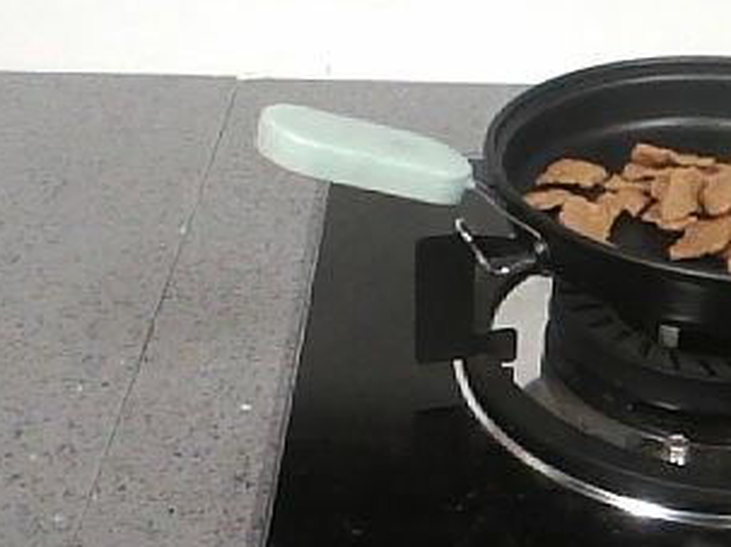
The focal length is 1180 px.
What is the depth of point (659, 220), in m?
0.390
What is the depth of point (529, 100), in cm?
42.8
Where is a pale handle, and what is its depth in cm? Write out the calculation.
Pixel: (322, 143)
Edge pixels: (259, 129), (472, 182)
Size in the image = √((472 − 259)² + (182 − 129)²) = 219 px
Actual size ≈ 6.3 cm
Distance = focal length × actual size ÷ size in the image = 1180 × 6.3 ÷ 219 = 33.9 cm
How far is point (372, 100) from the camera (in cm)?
64.3
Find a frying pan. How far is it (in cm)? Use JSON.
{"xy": [717, 107], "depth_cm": 45.5}
